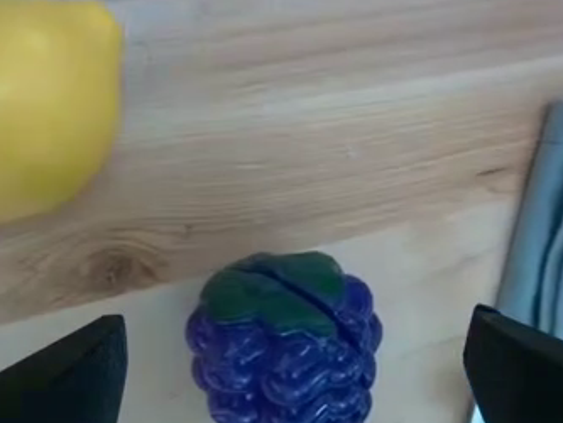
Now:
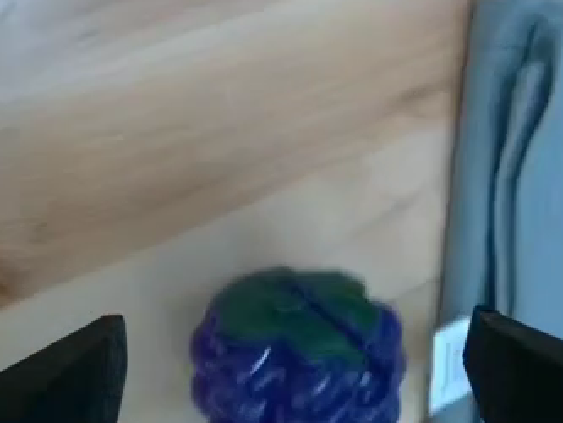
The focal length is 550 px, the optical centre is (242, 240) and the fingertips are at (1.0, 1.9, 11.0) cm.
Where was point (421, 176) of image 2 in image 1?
[488, 240]
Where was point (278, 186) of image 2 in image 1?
[377, 227]
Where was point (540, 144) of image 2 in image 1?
out of view
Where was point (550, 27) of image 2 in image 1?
out of view
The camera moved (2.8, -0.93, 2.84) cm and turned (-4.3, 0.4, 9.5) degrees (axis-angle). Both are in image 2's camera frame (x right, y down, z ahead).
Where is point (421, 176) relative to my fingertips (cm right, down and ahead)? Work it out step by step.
Match in image 1: (488, 240)
Lens distortion: small
Without the rotation = (488, 240) rotated by (4.3, -0.4, -9.5) degrees = (478, 158)
Disparity in x = 478 − 421 = 57 px
Pixels from centre = 478 − 242 = 236 px
Depth = (focal length × move right − pixels from centre × move ahead) / disparity = (550 × 2.8 − 236 × 2.84) / 57 = (1540 − 670.24) / 57 = 869.76 / 57 = 15.3 cm
Right of the camera = (x − centre x) × depth / focal length = (421 − 242) × 15.3 / 550 = 5.0 cm
Down from the camera = (y − centre y) × depth / focal length = (176 − 240) × 15.3 / 550 = -1.8 cm
Offset = (right, down, depth) − fingertips = (5.0, -1.8, 15.3) − (1.0, 1.9, 11.0) = (4.0, -3.7, 4.3) cm
Between the fingers? no
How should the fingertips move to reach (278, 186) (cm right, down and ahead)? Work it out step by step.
Match in image 1: (377, 227)
Lens distortion: small
Without the rotation = (377, 227) rotated by (4.3, -0.4, -9.5) degrees = (366, 164)
Disparity in x = 366 − 278 = 88 px
Pixels from centre = 366 − 242 = 124 px
Depth = (focal length × move right − pixels from centre × move ahead) / disparity = (550 × 2.8 − 124 × 2.84) / 88 = (1540 − 352.16) / 88 = 1187.84 / 88 = 13.5 cm
Right of the camera = (x − centre x) × depth / focal length = (278 − 242) × 13.5 / 550 = 0.9 cm
Down from the camera = (y − centre y) × depth / focal length = (186 − 240) × 13.5 / 550 = -1.3 cm
Offset = (right, down, depth) − fingertips = (0.9, -1.3, 13.5) − (1.0, 1.9, 11.0) = (-0.1, -3.2, 2.5) cm
Between the fingers? no
